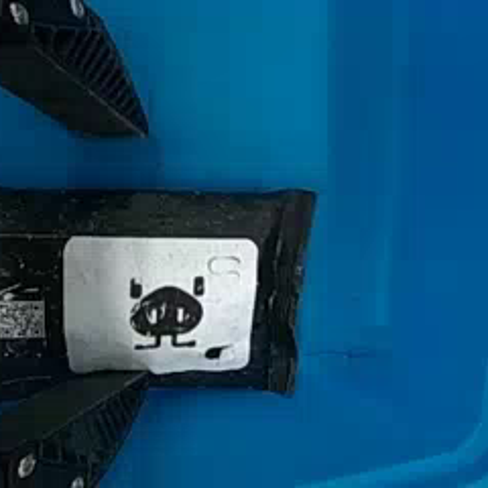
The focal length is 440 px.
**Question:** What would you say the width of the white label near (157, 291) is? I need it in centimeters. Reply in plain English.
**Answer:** Close to 6.6 cm.

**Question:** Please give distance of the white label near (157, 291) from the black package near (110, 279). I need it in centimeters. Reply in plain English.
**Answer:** Around 1.6 cm.

